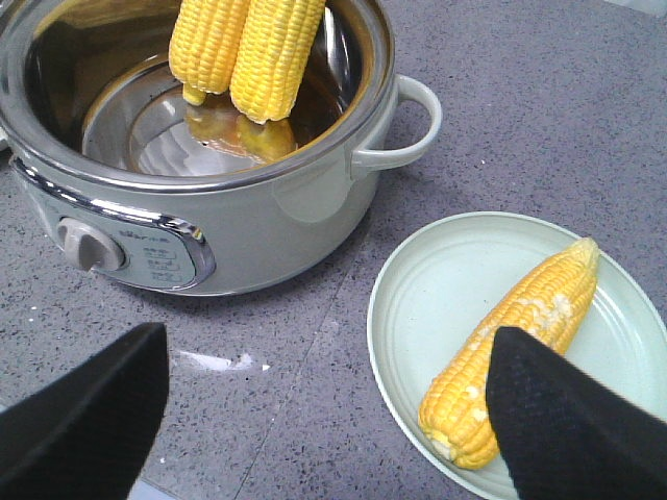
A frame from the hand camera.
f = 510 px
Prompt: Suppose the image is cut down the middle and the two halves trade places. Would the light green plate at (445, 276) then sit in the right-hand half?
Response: No

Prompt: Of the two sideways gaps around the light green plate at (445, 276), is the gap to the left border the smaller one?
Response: No

